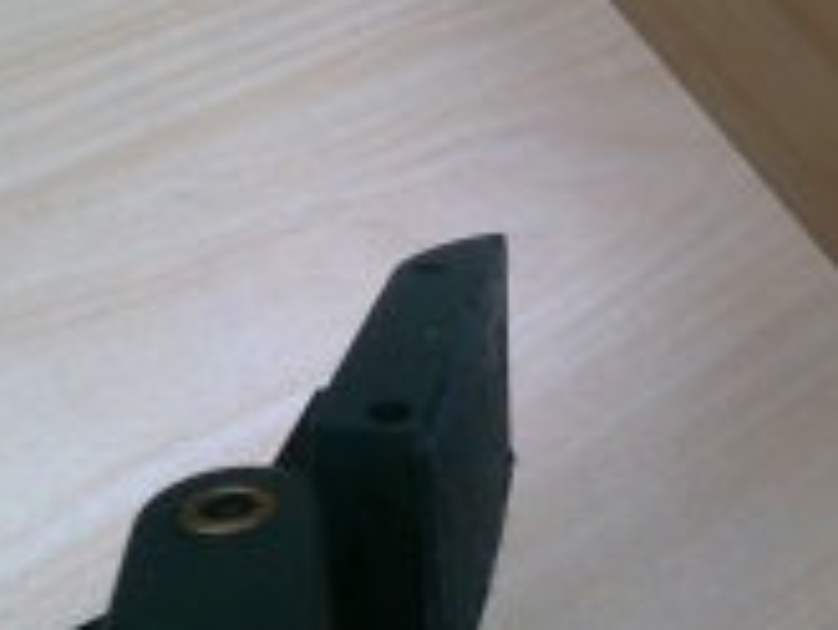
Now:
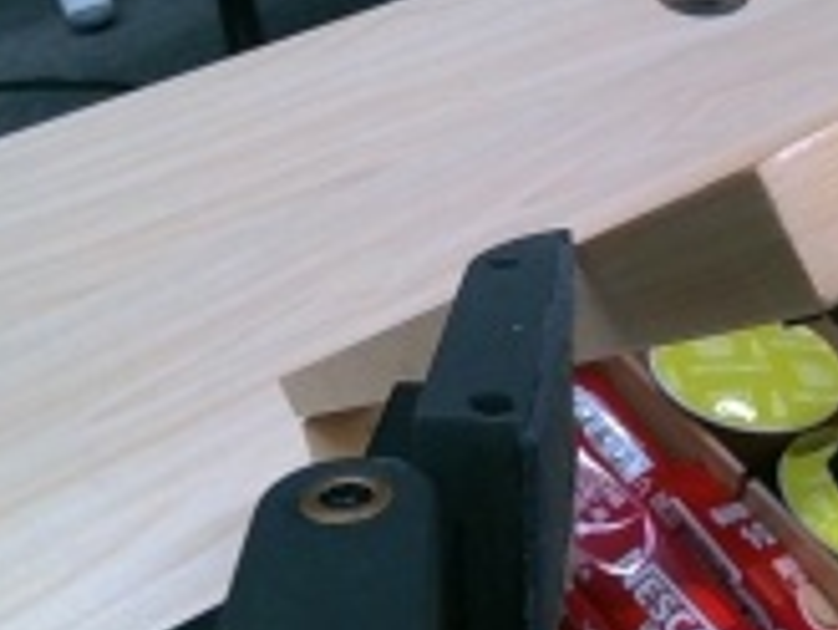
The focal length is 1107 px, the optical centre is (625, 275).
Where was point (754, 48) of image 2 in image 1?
out of view
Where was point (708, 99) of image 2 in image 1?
out of view
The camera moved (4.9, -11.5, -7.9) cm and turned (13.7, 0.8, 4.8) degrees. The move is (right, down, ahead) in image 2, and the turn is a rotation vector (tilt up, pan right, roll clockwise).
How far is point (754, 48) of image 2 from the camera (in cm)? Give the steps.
Same point in image 1: out of view, so can't triangulate
Estimated depth ≈ 53.7 cm
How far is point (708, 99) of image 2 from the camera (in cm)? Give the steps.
Same point in image 1: out of view, so can't triangulate
Estimated depth ≈ 50.7 cm
